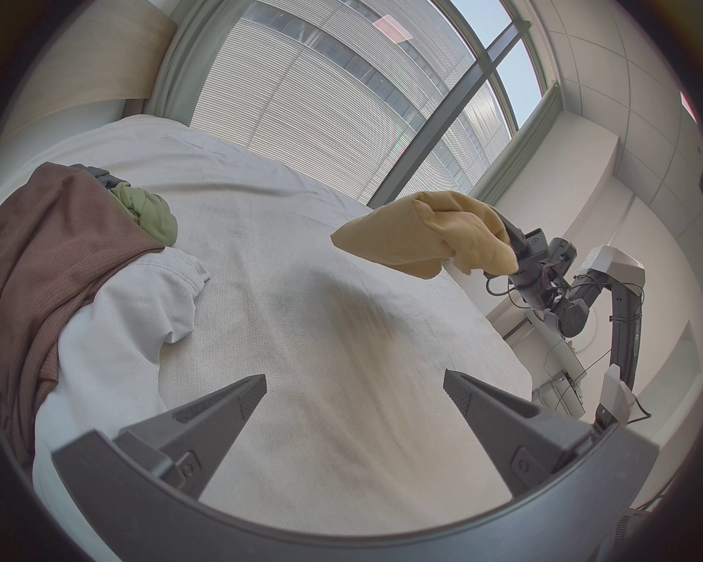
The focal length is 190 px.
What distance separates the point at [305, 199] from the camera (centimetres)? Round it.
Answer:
59 centimetres
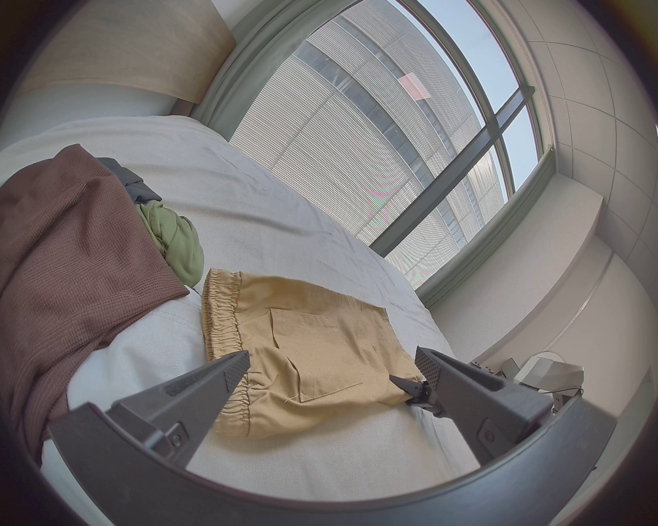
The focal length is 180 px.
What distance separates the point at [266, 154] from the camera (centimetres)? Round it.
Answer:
92 centimetres
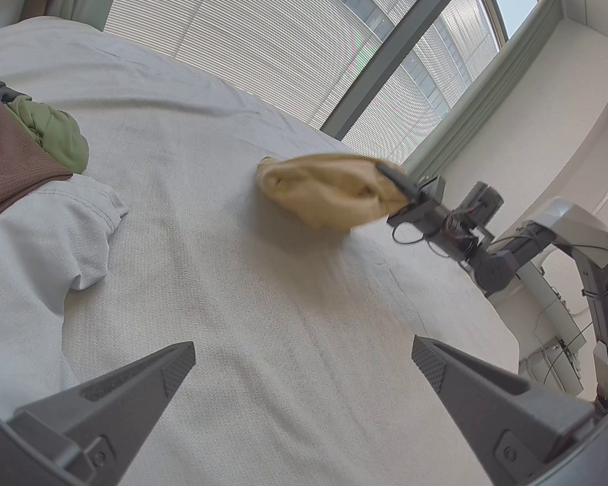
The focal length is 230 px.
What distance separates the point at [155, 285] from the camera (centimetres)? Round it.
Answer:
17 centimetres
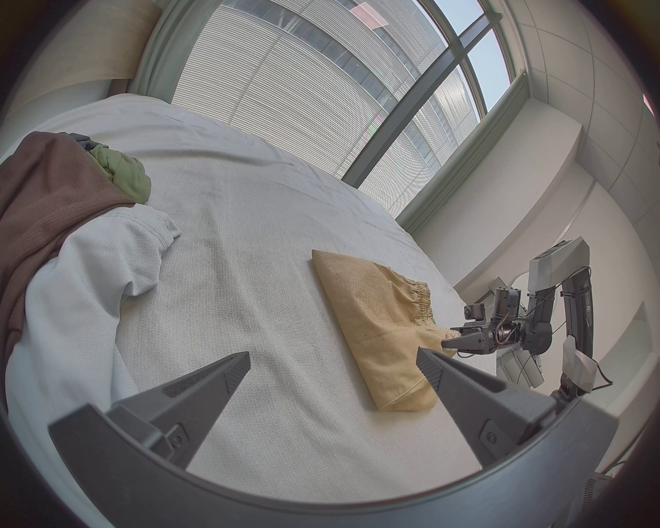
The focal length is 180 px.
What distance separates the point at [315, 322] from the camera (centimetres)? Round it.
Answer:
21 centimetres
